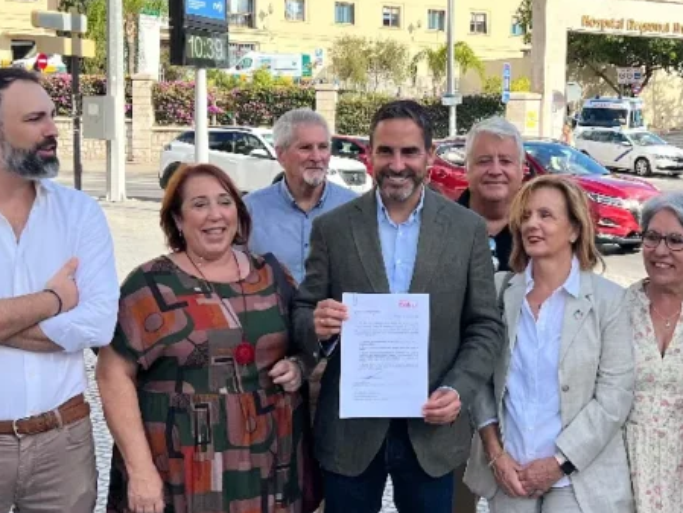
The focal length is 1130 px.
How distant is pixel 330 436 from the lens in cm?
356

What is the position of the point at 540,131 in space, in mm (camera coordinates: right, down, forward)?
(6807, -4244, 38628)

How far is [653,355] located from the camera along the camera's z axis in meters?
3.42

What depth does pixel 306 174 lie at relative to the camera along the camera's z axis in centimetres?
461

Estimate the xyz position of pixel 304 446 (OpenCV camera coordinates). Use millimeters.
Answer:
(-118, 617, 3639)

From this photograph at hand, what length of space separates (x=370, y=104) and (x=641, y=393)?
40506mm

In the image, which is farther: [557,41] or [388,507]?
[557,41]

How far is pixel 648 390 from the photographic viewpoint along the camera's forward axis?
11.2 ft

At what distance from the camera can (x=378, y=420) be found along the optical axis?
3495 millimetres

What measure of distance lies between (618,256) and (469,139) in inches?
479

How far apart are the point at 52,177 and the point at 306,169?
1451 mm

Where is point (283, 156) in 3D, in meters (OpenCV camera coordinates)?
(-0.24, -0.42, 4.75)

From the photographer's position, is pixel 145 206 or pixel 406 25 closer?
pixel 145 206

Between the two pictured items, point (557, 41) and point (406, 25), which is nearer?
point (557, 41)

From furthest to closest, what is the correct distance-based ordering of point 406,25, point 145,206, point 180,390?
point 406,25 → point 145,206 → point 180,390

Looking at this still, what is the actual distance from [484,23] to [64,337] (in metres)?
64.6

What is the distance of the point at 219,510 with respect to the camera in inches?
132

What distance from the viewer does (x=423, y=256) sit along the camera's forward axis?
3556 mm

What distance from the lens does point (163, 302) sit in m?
3.35

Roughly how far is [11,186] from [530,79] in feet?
133

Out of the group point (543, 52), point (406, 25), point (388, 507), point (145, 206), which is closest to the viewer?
point (388, 507)

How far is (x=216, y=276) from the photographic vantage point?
3445 millimetres

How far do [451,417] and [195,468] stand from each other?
30.9 inches
